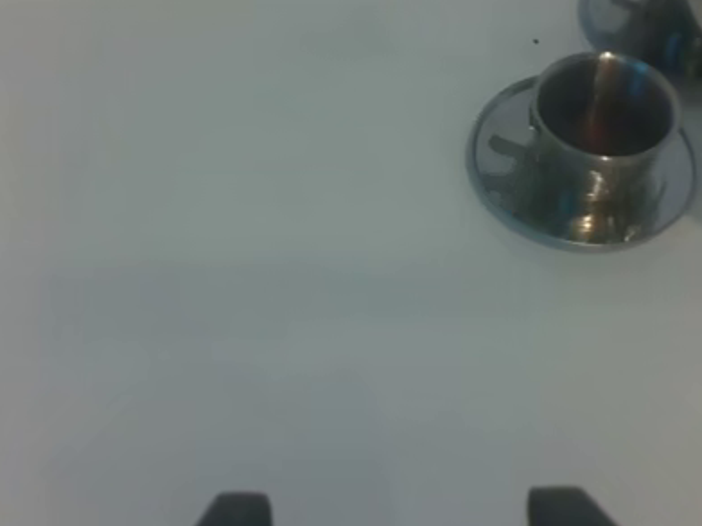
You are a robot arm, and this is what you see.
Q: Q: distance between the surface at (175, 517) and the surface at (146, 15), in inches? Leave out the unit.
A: 9.3
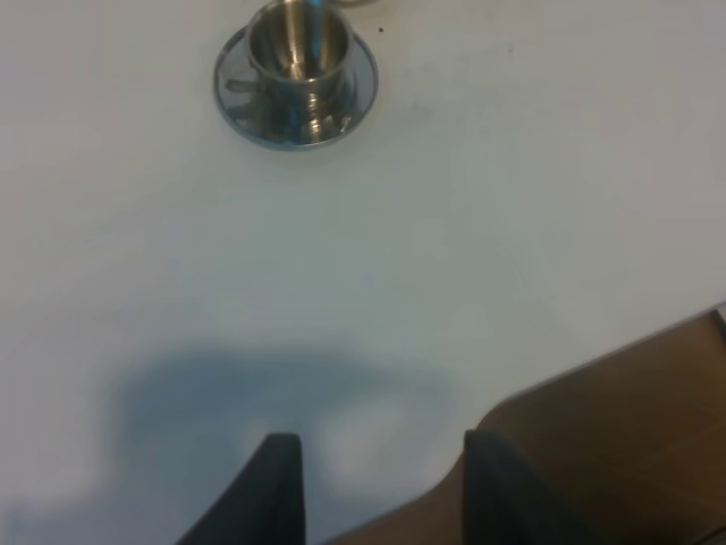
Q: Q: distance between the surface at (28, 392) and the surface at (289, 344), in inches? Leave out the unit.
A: 4.9
